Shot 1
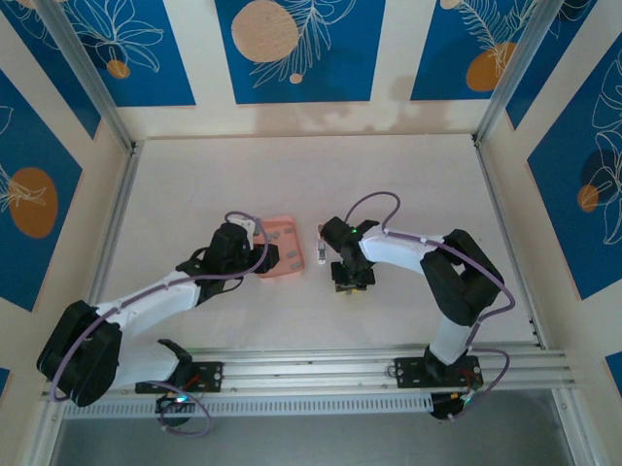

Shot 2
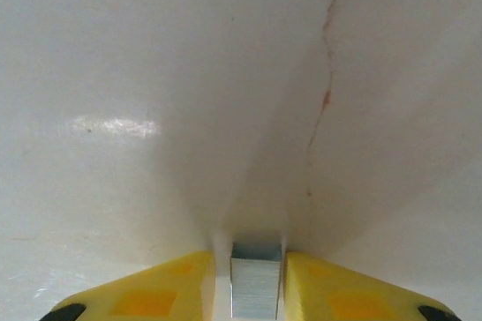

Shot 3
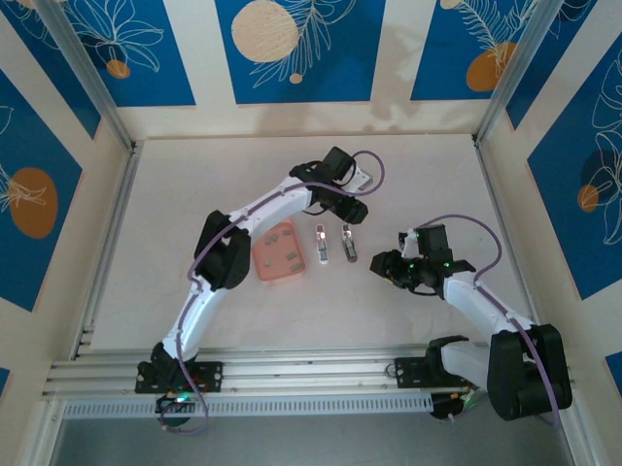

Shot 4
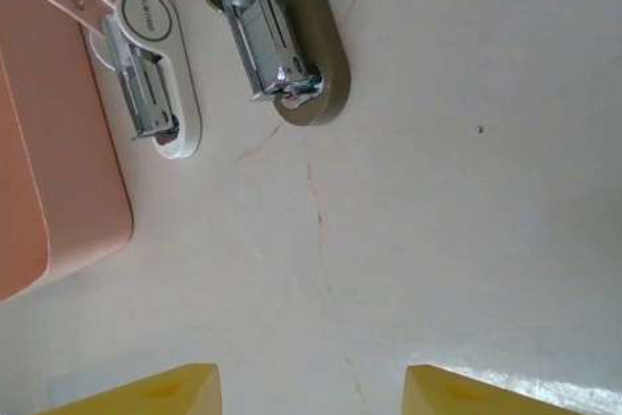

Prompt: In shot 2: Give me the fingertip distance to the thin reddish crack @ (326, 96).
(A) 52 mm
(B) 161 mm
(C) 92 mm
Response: (A) 52 mm

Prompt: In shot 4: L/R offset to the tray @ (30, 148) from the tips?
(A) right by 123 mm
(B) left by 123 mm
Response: (B) left by 123 mm

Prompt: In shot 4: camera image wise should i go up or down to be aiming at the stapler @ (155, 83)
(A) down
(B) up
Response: (B) up

